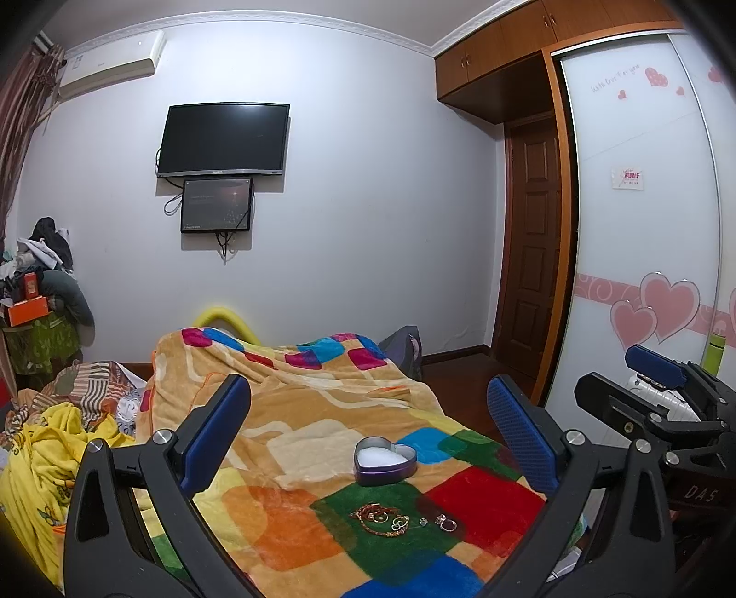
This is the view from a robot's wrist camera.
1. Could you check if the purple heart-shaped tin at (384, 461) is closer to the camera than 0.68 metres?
yes
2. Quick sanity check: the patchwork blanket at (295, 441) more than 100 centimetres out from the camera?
no
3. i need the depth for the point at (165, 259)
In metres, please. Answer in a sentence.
Relative to the camera, the point at (165, 259) sits at a depth of 1.261 metres.
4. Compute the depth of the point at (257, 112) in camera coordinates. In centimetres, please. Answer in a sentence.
Along the camera's viewing axis, the point at (257, 112) is 122.8 centimetres out.
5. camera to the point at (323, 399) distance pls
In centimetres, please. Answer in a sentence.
From the lens, the point at (323, 399) is about 57.1 centimetres away.
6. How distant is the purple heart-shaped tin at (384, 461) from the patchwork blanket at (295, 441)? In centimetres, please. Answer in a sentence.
distance from the patchwork blanket at (295, 441) to the purple heart-shaped tin at (384, 461) is roughly 16.9 centimetres
